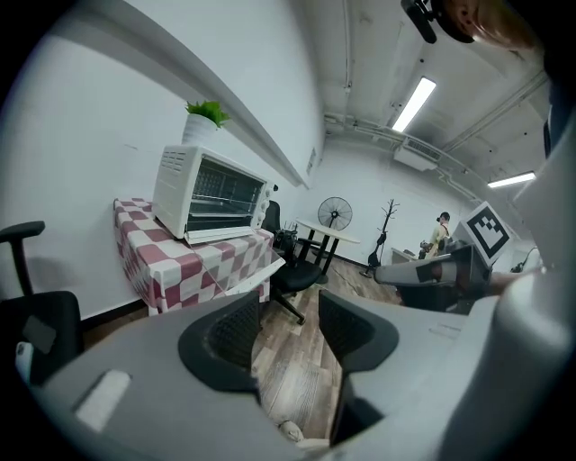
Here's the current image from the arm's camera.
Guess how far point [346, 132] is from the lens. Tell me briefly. Estimated at 9.3 feet.
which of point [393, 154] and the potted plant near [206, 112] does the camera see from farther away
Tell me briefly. My answer is point [393, 154].
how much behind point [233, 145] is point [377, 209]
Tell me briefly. It's 6.3 feet deeper.
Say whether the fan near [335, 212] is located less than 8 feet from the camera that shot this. Nope
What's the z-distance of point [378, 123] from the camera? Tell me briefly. Estimated at 6.7 feet.
